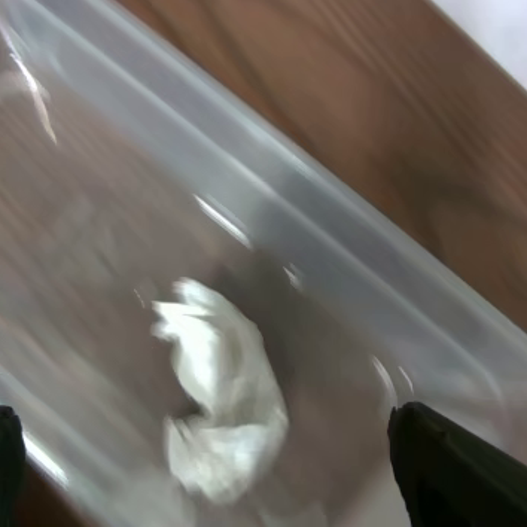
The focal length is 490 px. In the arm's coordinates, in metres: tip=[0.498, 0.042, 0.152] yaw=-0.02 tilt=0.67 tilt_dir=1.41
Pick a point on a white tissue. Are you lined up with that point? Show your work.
White tissue: at (224, 442)
Going straight down, the gripper lands at: (166, 386)
Gap right in the image ≈ 0.029 m
Gap up in the image ≈ -0.027 m
Image right, in the arm's axes = (cos(yaw), sin(yaw)) = (cos(-0.02), sin(-0.02)) = (1.000, -0.020)
Image up, in the arm's axes = (-sin(yaw), cos(yaw)) = (0.020, 1.000)
Move = gap right × image right + gap up × image up = 0.029 × (1.000, -0.020) + (-0.027) × (0.020, 1.000) = (0.028, -0.028) m
Target = tip + move = (0.498, 0.042) + (0.028, -0.028) = (0.526, 0.014) m
Distance to move = √(0.028² + (-0.028)²) = 0.040 m
Lined up (within 0.02 m)? 0.040 ≥ 0.02, so no
